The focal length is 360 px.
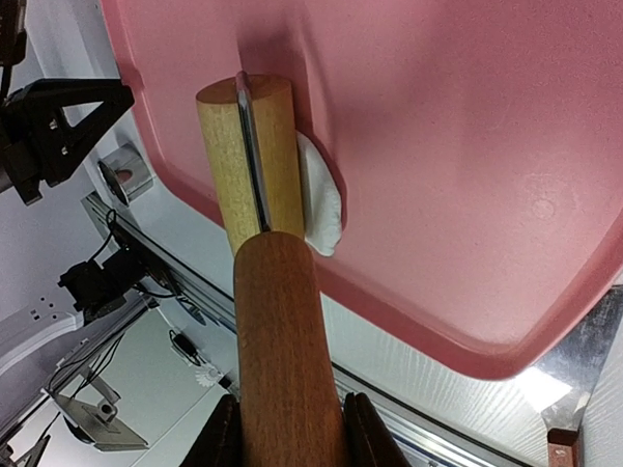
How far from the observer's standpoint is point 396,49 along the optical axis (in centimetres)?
10.8

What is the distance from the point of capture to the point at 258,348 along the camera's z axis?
9.6 cm

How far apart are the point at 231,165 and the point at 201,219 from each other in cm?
19.8

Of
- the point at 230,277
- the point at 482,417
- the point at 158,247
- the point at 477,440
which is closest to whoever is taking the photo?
the point at 482,417

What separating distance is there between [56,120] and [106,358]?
2.475 feet

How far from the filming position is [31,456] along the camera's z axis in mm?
573

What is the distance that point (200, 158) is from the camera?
24.3cm

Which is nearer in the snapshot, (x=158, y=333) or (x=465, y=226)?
(x=465, y=226)

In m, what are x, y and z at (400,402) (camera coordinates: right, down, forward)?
(0.083, 0.156, 0.300)

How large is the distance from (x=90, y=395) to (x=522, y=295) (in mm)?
967

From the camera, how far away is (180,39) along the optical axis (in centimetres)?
17.1

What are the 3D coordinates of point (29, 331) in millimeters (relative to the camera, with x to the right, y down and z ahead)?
(-384, 136, 370)

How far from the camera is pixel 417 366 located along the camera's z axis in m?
0.24

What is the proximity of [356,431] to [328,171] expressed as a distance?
0.377 feet

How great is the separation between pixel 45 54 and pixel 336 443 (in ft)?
1.82

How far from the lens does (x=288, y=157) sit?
0.15 metres

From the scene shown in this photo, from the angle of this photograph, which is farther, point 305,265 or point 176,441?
point 176,441

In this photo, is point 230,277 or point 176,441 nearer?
point 230,277

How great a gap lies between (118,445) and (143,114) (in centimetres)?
80.3

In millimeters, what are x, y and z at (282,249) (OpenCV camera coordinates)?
(-10, 6, 125)

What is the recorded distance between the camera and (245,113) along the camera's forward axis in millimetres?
126

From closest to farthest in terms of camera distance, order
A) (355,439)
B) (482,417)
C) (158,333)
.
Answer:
1. (355,439)
2. (482,417)
3. (158,333)

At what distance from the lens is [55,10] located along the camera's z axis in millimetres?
256
